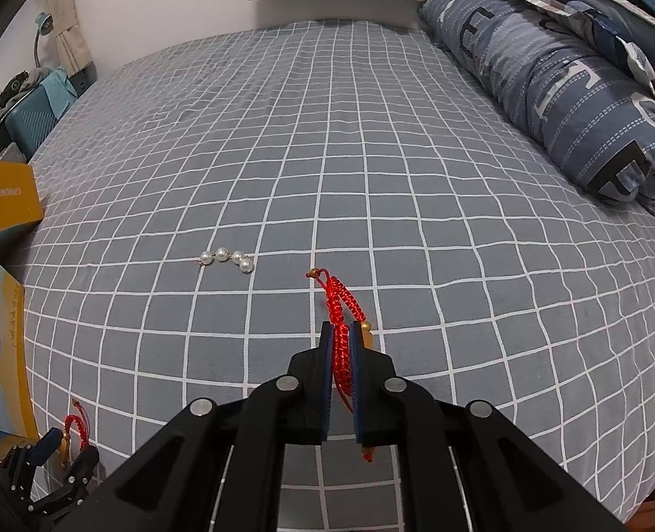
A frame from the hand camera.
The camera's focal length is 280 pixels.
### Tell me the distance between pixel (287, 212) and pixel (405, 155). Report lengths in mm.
Best guess: 175 mm.

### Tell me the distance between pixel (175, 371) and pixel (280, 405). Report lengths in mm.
Best guess: 163 mm.

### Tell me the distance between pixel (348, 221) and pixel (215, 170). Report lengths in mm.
Best guess: 193 mm.

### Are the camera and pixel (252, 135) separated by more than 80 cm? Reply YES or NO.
NO.

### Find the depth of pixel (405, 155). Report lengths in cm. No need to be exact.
32 cm, roughly.

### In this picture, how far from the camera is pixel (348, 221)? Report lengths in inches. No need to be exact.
10 in from the camera.

